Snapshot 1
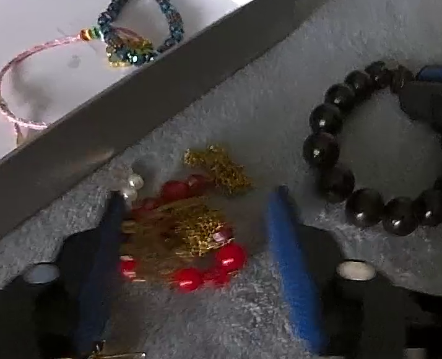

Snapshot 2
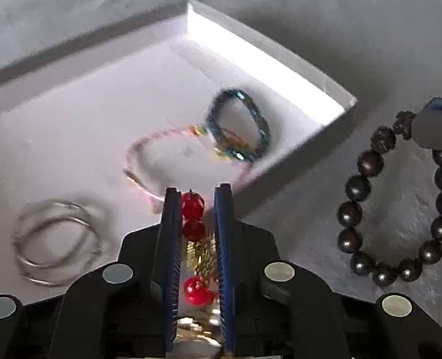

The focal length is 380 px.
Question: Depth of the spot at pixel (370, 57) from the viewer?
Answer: The distance from the camera to the spot at pixel (370, 57) is 33.8 cm.

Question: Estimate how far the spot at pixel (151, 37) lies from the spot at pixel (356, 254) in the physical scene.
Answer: Measured in 3D, the distance from the spot at pixel (356, 254) to the spot at pixel (151, 37) is 25.0 cm.

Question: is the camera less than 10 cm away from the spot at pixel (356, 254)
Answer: No.

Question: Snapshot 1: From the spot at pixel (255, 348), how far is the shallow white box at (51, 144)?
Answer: Between the spot at pixel (255, 348) and the shallow white box at (51, 144), the distance is 9.0 cm.

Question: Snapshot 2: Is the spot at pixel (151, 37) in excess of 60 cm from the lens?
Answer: No.

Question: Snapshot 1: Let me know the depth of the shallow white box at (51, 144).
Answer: The distance from the camera to the shallow white box at (51, 144) is 11.2 cm.

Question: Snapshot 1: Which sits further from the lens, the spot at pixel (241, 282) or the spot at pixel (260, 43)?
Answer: Between the spot at pixel (260, 43) and the spot at pixel (241, 282), the one lying at greater depth is the spot at pixel (260, 43).

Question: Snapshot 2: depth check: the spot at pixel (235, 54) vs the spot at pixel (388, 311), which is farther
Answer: Looking at the spot at pixel (235, 54) and the spot at pixel (388, 311), the one further back is the spot at pixel (235, 54).

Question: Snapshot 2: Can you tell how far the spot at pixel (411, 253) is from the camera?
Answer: Measured from the camera, the spot at pixel (411, 253) is 20.7 cm away.

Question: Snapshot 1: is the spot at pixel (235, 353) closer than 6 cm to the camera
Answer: No.

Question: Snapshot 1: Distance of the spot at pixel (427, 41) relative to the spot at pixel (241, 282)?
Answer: The distance of the spot at pixel (241, 282) from the spot at pixel (427, 41) is about 17.2 cm.

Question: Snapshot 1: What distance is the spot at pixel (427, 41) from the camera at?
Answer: In camera coordinates, the spot at pixel (427, 41) has a depth of 19.0 cm.

